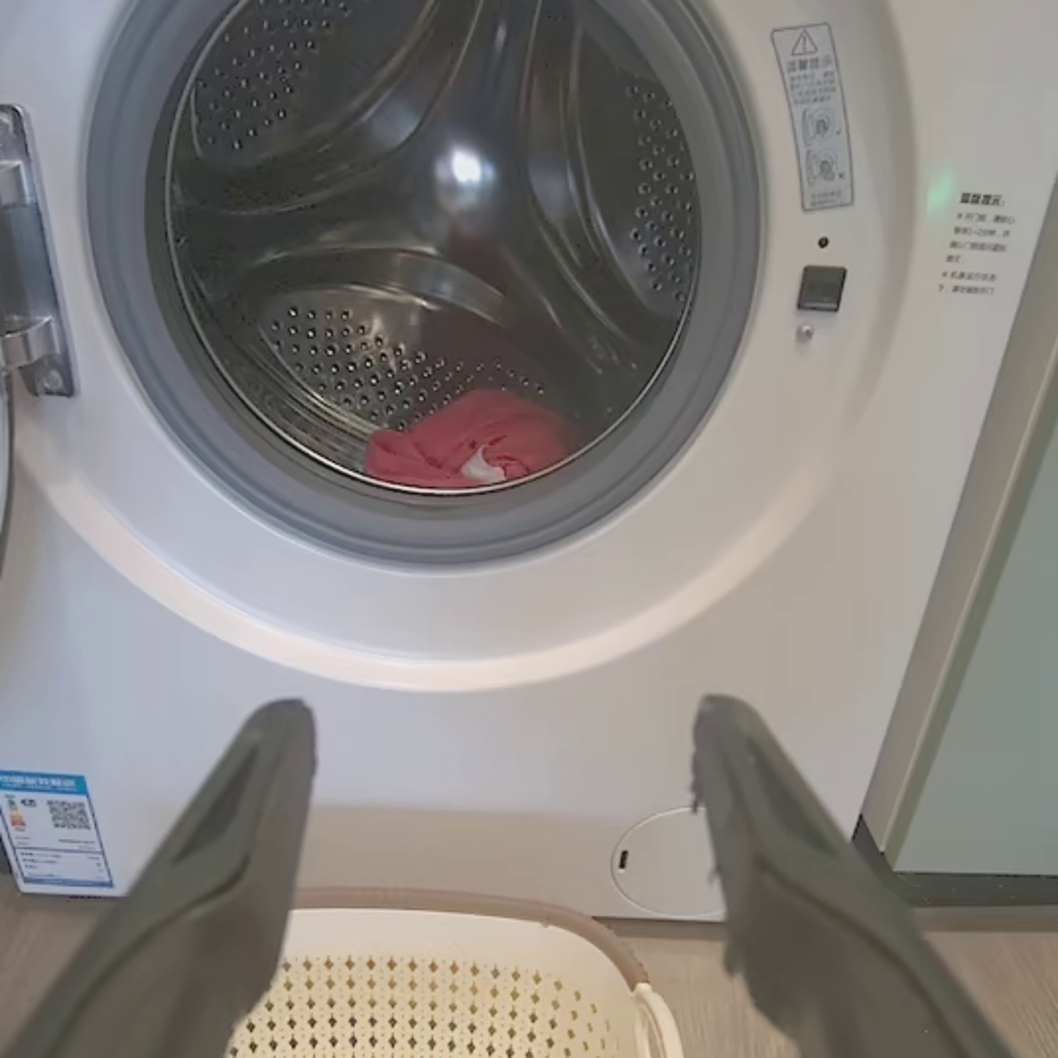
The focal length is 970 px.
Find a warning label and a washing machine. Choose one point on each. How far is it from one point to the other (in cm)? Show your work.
Warning label: pixel (804, 42), depth ≈ 42.8 cm
Washing machine: pixel (603, 174), depth ≈ 46.2 cm
Difference in the image plane ≈ 9.9 cm
Depth difference = 46.2 - 42.8 = 3.4 cm
Distance = √(difference in the image plane² + depth difference²) = √(9.9² + 3.4²) = 10.5 cm
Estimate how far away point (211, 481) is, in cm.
54.7
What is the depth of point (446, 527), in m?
0.569
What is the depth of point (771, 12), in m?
0.423
